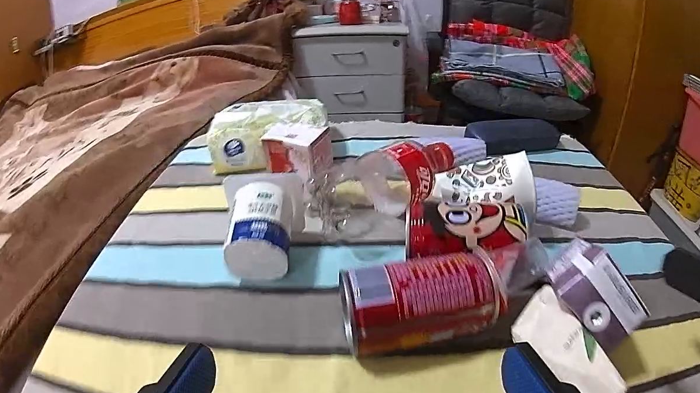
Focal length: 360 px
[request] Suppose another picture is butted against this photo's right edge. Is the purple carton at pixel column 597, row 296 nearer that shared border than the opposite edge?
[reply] yes
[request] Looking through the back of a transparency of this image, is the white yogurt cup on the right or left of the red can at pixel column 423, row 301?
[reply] right
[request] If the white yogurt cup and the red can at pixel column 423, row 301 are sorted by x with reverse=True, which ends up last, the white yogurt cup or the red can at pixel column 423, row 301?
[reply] the white yogurt cup
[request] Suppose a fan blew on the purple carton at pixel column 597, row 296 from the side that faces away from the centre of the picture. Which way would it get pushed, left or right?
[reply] left
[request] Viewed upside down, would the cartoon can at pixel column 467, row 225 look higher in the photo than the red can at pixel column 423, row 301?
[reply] no
